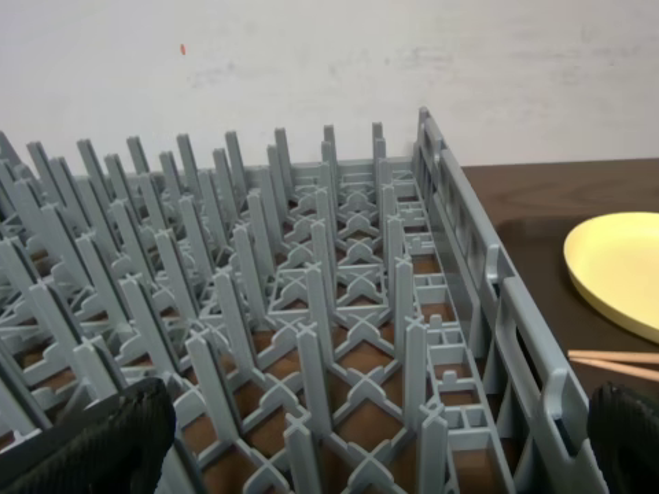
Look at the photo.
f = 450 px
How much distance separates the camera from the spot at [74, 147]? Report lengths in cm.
62.0 cm.
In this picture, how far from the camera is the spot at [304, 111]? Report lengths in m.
0.574 m.
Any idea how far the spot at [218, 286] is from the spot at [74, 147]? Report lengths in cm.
46.4 cm.
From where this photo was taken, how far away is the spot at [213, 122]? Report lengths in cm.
58.9 cm.
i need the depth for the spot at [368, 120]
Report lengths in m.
0.573 m.
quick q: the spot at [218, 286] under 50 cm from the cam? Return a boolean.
True
